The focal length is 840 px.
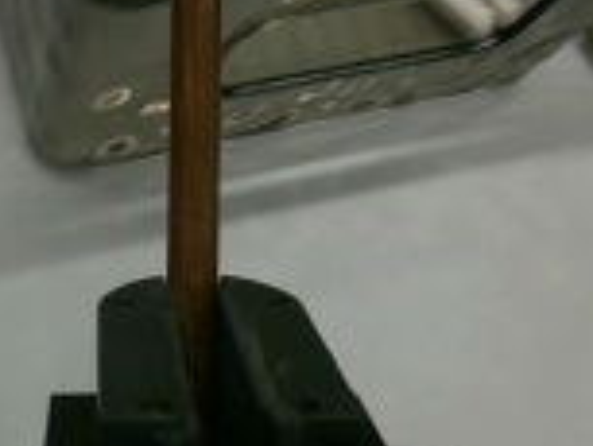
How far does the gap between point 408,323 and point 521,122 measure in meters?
0.075

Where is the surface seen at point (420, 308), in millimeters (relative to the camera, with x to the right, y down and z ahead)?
(32, 23, 233)

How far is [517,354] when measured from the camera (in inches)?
9.44

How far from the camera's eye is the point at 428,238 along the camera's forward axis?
0.792 feet

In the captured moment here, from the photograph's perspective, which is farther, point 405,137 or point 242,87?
point 405,137

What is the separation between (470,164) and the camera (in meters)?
0.255

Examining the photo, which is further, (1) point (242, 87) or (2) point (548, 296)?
(2) point (548, 296)

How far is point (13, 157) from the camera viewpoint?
204 millimetres

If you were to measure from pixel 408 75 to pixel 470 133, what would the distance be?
0.039 m

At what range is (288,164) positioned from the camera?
0.233 m

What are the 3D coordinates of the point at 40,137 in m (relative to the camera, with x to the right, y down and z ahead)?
(-0.061, -0.021, 0.196)

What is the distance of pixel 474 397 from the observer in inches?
9.07

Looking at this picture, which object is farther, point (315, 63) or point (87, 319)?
point (315, 63)

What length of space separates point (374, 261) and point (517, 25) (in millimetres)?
67

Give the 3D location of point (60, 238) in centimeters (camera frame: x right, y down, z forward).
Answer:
(-5.8, 0.4, 20.1)

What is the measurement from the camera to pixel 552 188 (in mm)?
263

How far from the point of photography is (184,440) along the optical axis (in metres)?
0.065

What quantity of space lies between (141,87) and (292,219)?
2.59 inches

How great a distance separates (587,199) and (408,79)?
0.235 ft

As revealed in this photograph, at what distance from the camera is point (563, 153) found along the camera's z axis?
0.269 meters

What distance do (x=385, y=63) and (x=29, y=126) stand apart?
8.8 centimetres
